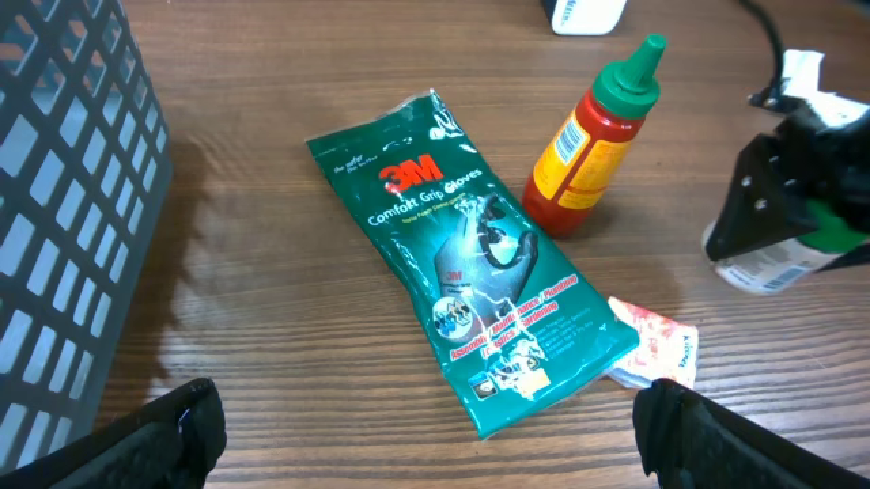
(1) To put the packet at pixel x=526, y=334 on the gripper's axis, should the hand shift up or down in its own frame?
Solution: down
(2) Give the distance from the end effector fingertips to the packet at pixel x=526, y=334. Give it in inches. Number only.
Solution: 9.2
